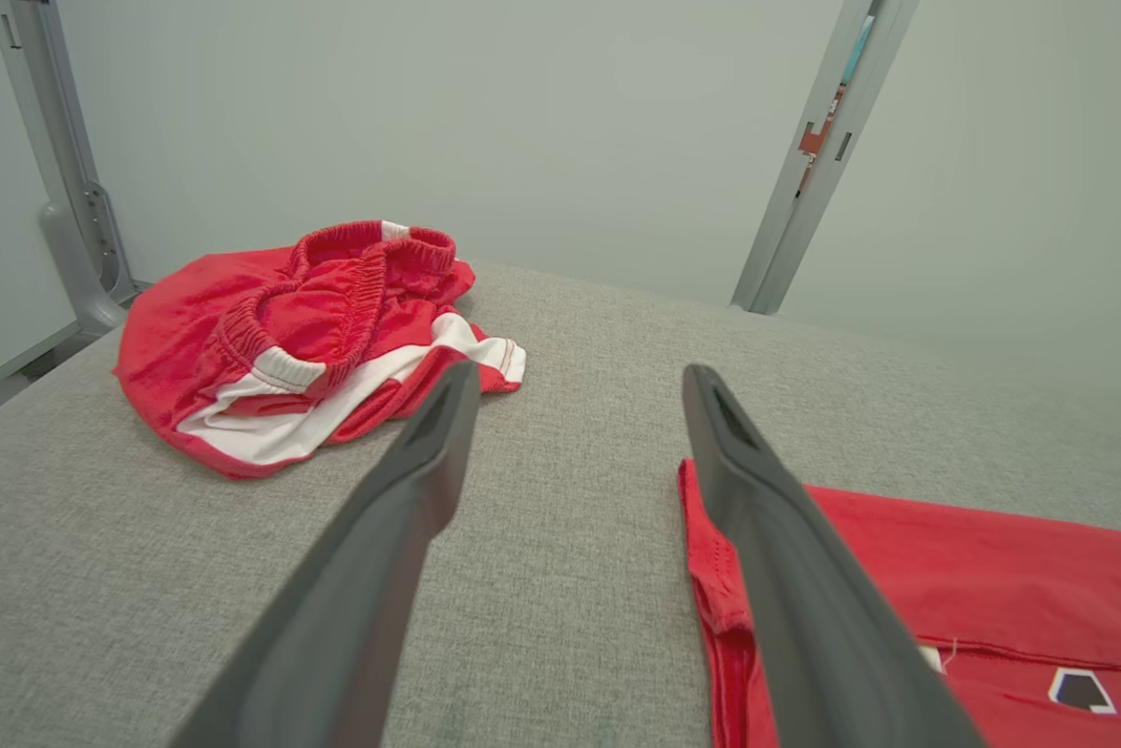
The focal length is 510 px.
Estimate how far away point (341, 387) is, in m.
0.237
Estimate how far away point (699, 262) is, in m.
0.727
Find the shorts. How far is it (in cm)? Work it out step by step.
Position in the image: (303, 338)
Edges: (130, 402), (473, 285)
Apparent size = sqrt((473 - 130)**2 + (402 - 285)**2) = 362 px
Real size ~ 18.4 cm
Depth = focal length * real size / apparent size = 510 * 18.4 / 362 = 25.9 cm
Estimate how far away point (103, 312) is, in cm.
70.8
